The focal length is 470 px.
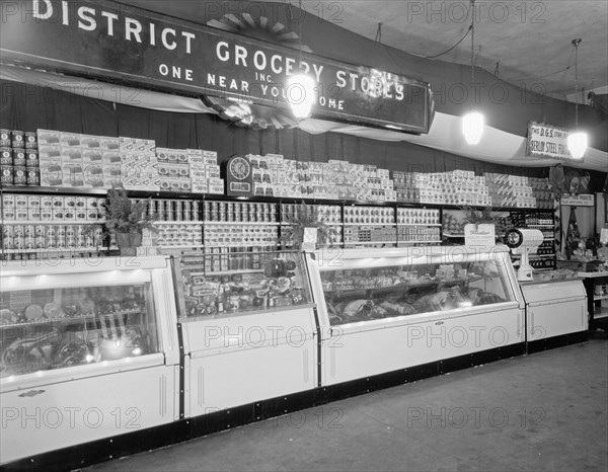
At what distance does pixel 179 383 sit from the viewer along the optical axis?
3.05 meters

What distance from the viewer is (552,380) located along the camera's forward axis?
171 inches

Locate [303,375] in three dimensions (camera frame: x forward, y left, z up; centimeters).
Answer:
(357, 0, -107)

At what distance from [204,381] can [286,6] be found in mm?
3591

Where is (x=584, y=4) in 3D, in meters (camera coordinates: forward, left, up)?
(5.66, -3.41, 2.81)

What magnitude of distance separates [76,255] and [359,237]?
357 cm

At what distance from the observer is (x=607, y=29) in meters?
6.42

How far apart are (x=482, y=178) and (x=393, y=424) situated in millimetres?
5537

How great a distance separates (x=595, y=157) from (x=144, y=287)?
27.0 ft

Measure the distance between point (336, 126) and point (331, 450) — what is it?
3.90 m

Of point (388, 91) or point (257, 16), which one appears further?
point (388, 91)

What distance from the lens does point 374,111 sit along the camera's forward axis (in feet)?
16.6

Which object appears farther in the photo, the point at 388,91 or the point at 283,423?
the point at 388,91

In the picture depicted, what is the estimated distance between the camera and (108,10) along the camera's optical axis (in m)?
3.48

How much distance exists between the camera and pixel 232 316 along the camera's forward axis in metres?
3.34

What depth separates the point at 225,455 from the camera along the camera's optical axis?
2.92 meters

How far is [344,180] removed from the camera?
6.25m

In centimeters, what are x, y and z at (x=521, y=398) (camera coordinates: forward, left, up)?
(389, -182, -136)

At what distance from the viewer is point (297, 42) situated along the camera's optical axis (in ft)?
15.0

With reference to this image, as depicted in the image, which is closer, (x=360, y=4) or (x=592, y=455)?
(x=592, y=455)

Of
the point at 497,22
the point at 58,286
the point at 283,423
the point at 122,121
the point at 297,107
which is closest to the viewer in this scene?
the point at 58,286

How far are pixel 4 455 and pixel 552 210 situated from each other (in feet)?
30.0

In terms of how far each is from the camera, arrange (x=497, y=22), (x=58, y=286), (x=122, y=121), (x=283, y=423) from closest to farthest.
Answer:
(x=58, y=286)
(x=283, y=423)
(x=122, y=121)
(x=497, y=22)
